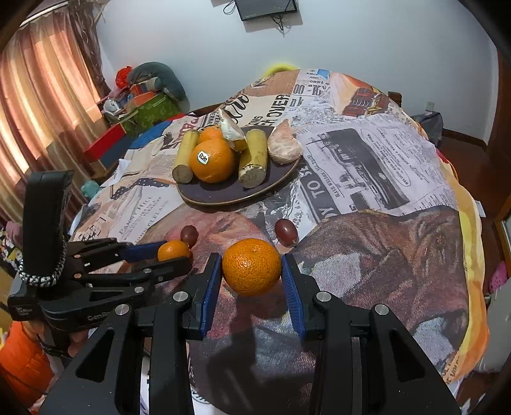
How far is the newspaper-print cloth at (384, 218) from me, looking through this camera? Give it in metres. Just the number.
0.180
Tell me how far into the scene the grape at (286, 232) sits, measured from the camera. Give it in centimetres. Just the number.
18.0
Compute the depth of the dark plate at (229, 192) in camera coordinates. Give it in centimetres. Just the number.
26.2
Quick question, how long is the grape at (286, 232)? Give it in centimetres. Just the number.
2.8
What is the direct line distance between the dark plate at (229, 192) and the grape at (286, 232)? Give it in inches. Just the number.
4.4
